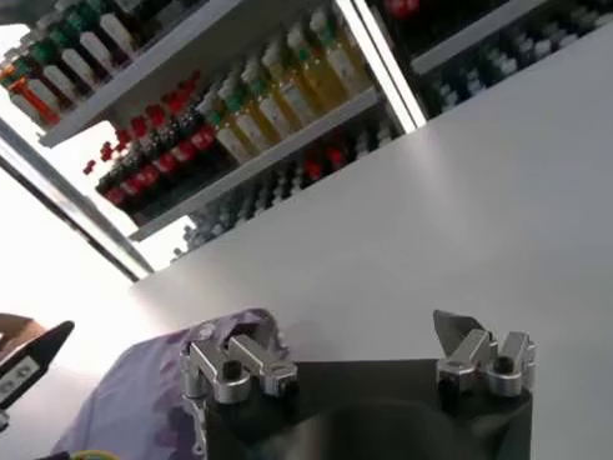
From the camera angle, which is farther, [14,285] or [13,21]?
[14,285]

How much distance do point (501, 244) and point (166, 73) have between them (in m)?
1.373

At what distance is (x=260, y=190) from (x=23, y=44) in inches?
28.63

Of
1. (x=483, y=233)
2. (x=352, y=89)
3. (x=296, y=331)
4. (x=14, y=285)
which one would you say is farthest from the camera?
(x=14, y=285)

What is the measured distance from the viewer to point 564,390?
0.661 feet

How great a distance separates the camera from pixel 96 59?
44.41 inches

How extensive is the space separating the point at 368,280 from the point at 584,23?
0.981 metres

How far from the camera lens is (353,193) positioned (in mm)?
499

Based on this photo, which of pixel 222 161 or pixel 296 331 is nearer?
pixel 296 331

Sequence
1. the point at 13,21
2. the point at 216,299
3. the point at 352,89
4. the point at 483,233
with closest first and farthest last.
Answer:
the point at 483,233, the point at 216,299, the point at 352,89, the point at 13,21

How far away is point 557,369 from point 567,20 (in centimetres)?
111.7

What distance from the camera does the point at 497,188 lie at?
1.141ft

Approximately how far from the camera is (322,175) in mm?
1160

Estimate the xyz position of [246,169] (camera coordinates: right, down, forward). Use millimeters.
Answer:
(-163, -168, 1169)

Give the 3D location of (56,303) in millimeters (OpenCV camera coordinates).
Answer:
(-1489, 438, 2606)

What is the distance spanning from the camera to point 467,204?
1.172ft

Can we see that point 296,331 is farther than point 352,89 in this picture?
No

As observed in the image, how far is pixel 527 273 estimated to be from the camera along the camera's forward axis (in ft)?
0.874

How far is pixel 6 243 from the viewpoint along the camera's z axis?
2.379 metres

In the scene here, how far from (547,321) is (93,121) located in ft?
5.122

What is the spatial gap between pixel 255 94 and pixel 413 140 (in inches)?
26.71

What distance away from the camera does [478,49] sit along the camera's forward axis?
1119mm

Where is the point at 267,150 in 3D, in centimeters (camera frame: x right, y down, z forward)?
(-10.3, -21.6, 114.9)
